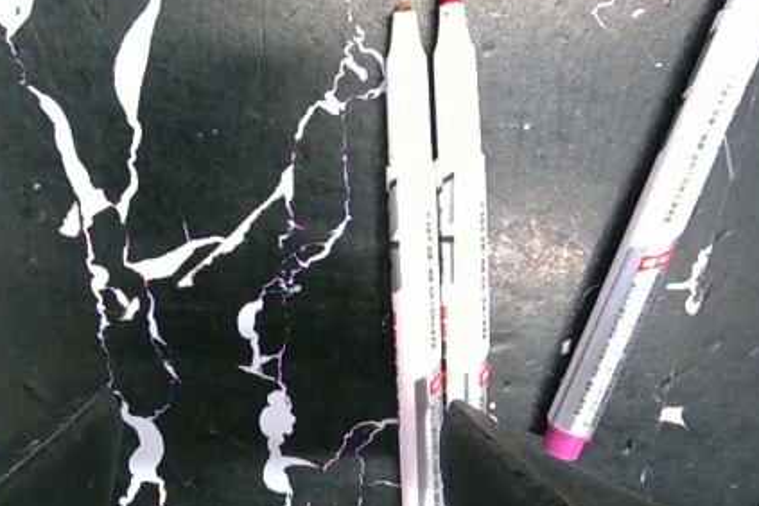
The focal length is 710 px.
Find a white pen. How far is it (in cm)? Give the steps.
Pixel: (745, 24)
Edges: (658, 158), (706, 178)
Apparent size = sqrt((706 - 658)**2 + (178 - 158)**2) = 52 px
Actual size ~ 1.0 cm
Depth = focal length * actual size / apparent size = 710 * 1.0 / 52 = 13.7 cm
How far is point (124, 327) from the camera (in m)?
0.164
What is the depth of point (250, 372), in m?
0.168
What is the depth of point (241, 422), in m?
0.172
